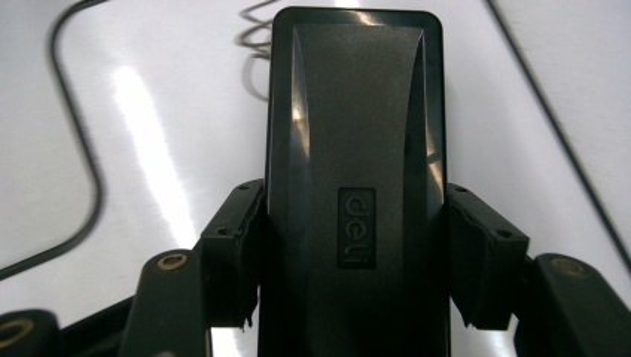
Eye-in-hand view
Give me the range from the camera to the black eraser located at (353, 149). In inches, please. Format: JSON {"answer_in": 3.1}
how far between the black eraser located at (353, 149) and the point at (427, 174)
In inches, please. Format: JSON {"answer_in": 0.8}
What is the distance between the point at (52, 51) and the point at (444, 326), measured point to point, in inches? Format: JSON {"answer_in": 6.3}
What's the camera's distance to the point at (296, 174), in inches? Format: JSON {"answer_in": 3.1}
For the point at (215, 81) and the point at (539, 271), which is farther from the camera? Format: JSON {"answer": "point at (215, 81)"}
